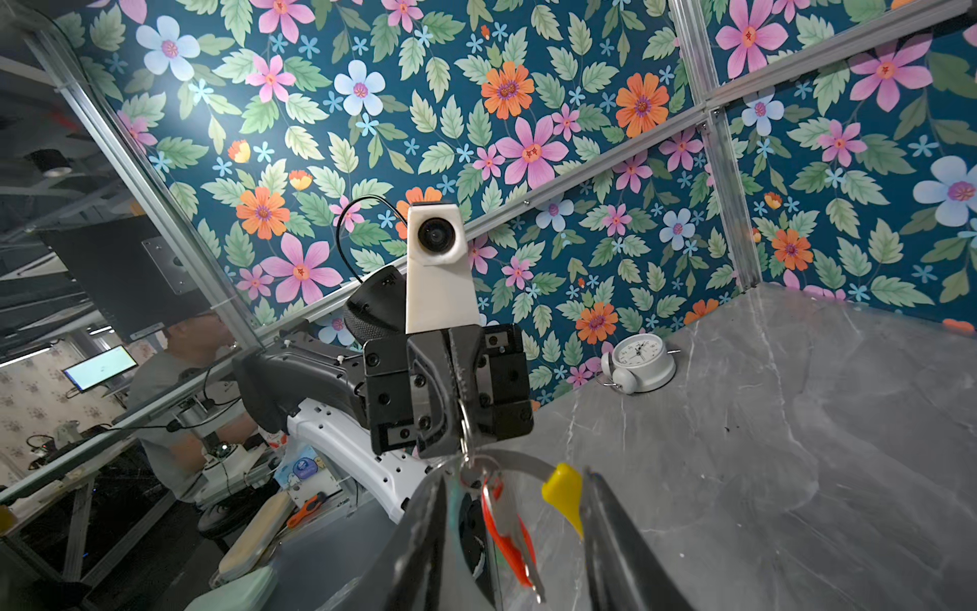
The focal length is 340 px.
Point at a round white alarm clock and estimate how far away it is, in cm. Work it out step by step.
Position in the image: (639, 363)
Edge pixels: (612, 380), (666, 349)
Apparent span = √((666 − 612)² + (380 − 349)²) = 62 px
True span ≈ 11.3 cm
Distance = focal length × true span ÷ apparent span = 340 × 11.3 ÷ 62 = 62.0 cm
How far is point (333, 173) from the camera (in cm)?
65.1
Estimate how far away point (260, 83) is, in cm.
60.2
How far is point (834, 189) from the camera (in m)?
0.58
